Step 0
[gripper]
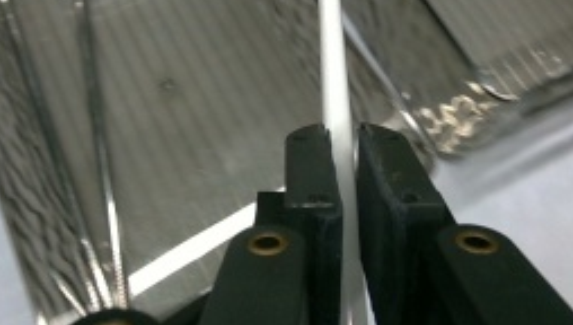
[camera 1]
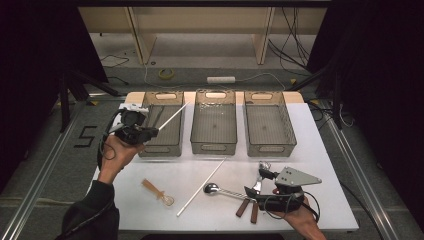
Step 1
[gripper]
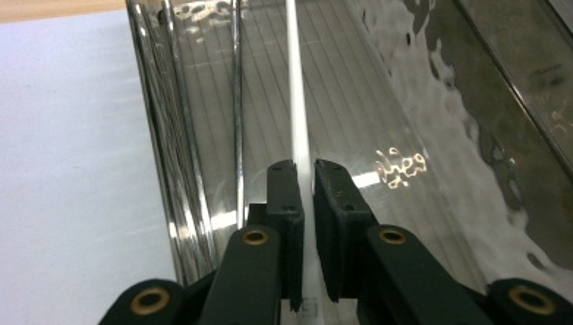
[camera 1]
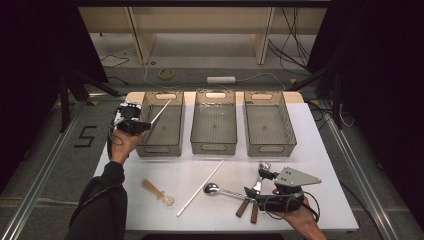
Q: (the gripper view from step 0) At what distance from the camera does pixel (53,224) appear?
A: Roughly 22.5 cm.
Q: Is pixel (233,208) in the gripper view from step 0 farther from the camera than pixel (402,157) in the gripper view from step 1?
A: Yes.
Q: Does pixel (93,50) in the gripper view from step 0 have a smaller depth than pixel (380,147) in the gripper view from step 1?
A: No.
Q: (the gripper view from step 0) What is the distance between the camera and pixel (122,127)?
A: Roughly 27.6 cm.
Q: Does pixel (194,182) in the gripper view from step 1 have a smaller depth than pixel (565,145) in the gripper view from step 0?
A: Yes.
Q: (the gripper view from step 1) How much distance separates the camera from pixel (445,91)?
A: Roughly 18.0 cm.
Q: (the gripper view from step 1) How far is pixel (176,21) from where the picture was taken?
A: Roughly 23.2 cm.
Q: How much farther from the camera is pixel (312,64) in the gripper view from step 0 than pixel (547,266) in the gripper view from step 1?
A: 12.8 cm.
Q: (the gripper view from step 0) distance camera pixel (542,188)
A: Roughly 26.6 cm.
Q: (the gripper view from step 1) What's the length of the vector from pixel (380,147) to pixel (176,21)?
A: Roughly 17.2 cm.
